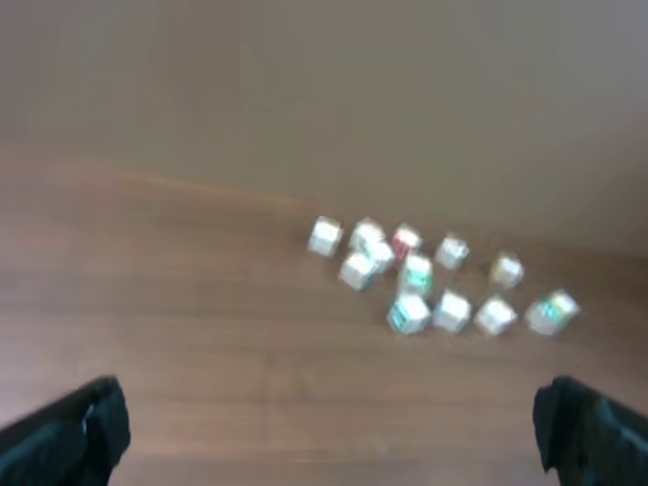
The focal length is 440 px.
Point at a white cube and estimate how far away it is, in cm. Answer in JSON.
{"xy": [452, 311], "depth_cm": 52.9}
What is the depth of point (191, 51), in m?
0.512
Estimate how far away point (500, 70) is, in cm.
58.5
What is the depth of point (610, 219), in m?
0.809
